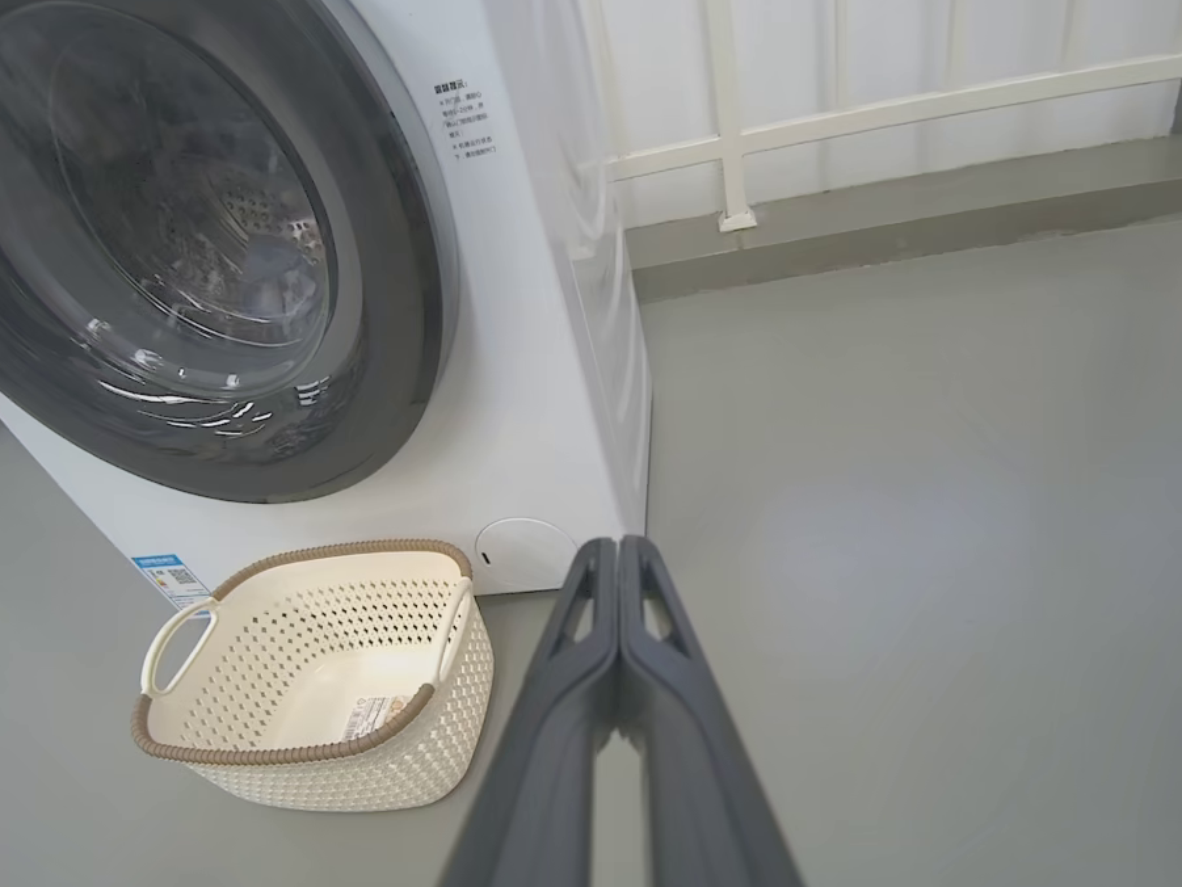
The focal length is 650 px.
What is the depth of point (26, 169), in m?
0.481
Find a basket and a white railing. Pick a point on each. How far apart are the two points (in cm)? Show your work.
Basket: pixel (319, 706), depth ≈ 63.5 cm
White railing: pixel (1124, 74), depth ≈ 100.3 cm
Offset in the image plane ≈ 141.3 cm
Depth offset = 100.3 - 63.5 = 36.8 cm
Straight-line distance = √(offset in the image plane² + depth offset²) = √(141.3² + 36.8²) = 146.0 cm
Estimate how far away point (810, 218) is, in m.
1.206
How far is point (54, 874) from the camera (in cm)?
55.6
